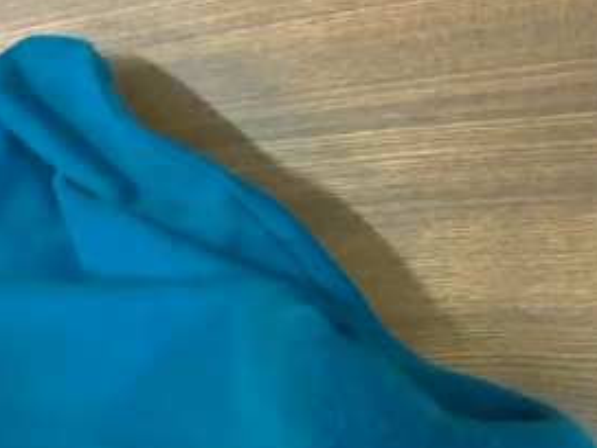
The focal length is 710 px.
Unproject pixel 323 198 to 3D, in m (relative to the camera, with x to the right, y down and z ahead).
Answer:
(0.014, -0.012, 0.361)

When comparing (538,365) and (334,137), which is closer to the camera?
(538,365)

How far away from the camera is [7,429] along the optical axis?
0.350 m

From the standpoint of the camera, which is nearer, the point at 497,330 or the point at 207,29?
the point at 497,330

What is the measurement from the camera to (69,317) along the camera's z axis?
341mm

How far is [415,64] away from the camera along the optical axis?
1.187 ft

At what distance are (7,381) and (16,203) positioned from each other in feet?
0.315

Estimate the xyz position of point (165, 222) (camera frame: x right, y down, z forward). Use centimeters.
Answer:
(-6.3, 0.0, 35.7)

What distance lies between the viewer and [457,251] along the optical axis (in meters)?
0.332

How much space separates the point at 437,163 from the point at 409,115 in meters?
0.030

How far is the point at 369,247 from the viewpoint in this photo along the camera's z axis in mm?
347

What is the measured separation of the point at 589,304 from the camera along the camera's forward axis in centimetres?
30.6

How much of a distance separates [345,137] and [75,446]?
19.8 cm

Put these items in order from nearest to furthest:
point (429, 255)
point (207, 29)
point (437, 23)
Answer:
1. point (429, 255)
2. point (437, 23)
3. point (207, 29)

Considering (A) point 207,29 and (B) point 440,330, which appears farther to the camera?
(A) point 207,29

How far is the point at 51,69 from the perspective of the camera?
385mm

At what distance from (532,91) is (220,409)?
0.208 metres

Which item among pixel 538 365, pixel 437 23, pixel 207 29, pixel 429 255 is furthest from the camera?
pixel 207 29

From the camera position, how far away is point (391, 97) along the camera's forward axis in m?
0.362

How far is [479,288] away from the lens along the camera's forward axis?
32.4 centimetres

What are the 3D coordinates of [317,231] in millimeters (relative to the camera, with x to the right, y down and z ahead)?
(11, 4, 357)

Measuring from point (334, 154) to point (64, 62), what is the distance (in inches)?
5.71

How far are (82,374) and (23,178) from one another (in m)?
0.118
